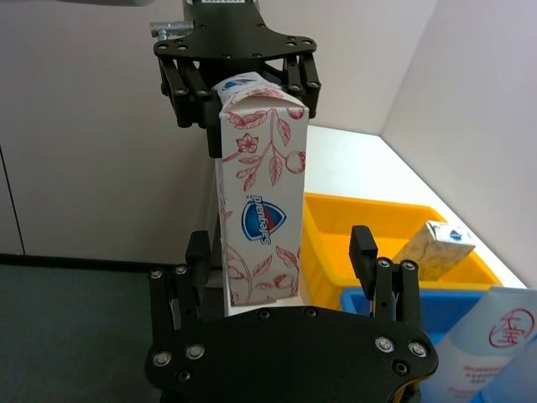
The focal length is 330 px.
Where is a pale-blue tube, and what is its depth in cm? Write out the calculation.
Pixel: (503, 336)
Endpoints: (456, 323), (501, 368)
Span in pixels = √((501 − 456)² + (368 − 323)²) = 64 px
True span ≈ 4.9 cm
Distance = focal length × true span ÷ span in pixels = 330 × 4.9 ÷ 64 = 25.3 cm
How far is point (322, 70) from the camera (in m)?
0.892
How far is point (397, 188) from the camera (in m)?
0.750
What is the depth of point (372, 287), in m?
0.152
